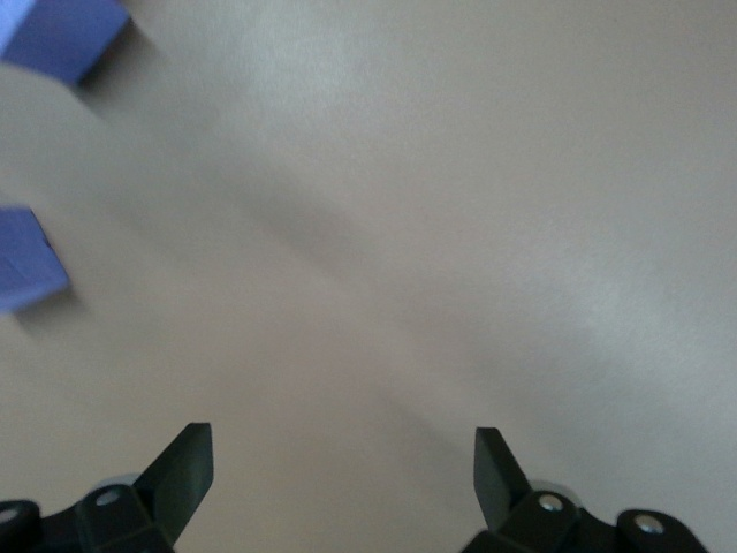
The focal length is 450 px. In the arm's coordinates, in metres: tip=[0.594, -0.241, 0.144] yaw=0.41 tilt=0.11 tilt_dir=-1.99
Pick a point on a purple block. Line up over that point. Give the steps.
Purple block: at (31, 271)
Going straight down, the gripper lands at: (374, 335)
Offset right in the picture ≈ -0.232 m
Offset up in the picture ≈ 0.052 m
Picture right, in the arm's axes = (cos(yaw), sin(yaw)) = (cos(0.41), sin(0.41)) = (0.917, 0.399)
Picture up, in the arm's axes = (-sin(yaw), cos(yaw)) = (-0.399, 0.917)
Move = offset right * picture right + offset up * picture up = -0.232 * (0.917, 0.399) + 0.052 * (-0.399, 0.917) = (-0.233, -0.045) m
Target = tip + move = (0.594, -0.241) + (-0.233, -0.045) = (0.361, -0.286) m
Length of the move = sqrt((-0.233)^2 + (-0.045)^2) = 0.237 m
Already lined up (within 0.02 m)? 0.237 >= 0.02, so no
